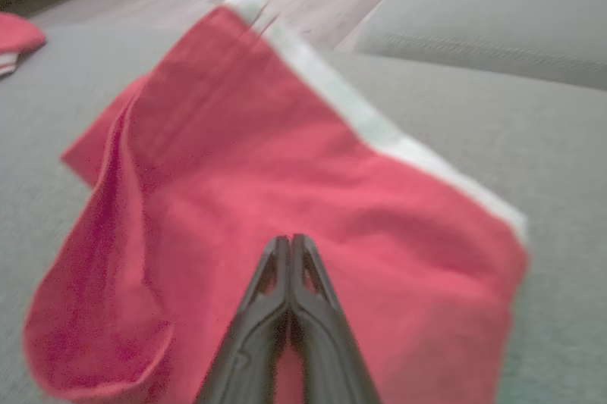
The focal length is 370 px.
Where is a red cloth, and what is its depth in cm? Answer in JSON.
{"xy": [285, 157], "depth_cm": 14.3}
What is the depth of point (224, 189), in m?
0.139
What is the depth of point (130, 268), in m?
0.121
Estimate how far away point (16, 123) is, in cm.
29.8
